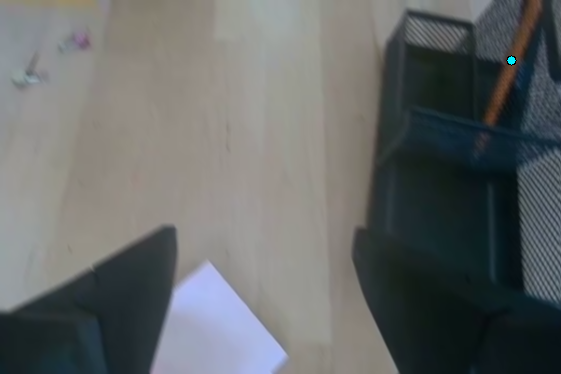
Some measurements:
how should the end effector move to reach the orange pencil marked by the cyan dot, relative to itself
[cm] 17.1 centimetres right, then 5.8 centimetres up, then 14.3 centimetres forward
